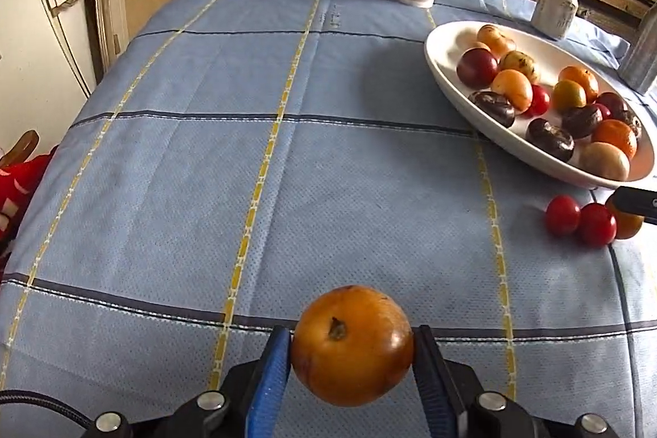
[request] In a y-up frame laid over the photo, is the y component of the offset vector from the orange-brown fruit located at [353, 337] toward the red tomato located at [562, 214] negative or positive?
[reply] positive
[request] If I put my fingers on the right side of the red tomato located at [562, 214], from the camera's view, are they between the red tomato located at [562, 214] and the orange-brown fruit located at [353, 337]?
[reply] no
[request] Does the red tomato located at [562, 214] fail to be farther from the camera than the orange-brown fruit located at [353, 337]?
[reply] no
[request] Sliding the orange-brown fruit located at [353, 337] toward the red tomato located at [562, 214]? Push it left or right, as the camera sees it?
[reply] right
